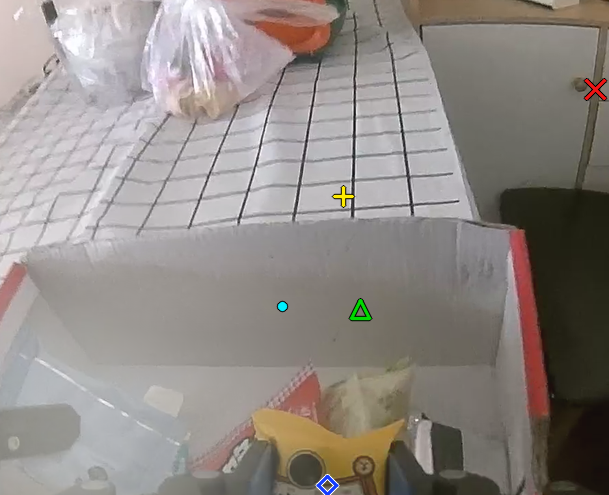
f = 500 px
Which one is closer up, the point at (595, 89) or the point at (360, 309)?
the point at (360, 309)
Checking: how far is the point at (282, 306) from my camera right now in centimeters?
about 26.8 centimeters
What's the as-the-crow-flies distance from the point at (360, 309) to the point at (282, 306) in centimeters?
about 4.1 centimeters
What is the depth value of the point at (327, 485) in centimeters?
about 12.3 centimeters
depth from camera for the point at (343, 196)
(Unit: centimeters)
about 42.0 centimeters
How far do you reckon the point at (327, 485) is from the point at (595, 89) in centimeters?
about 80.0 centimeters
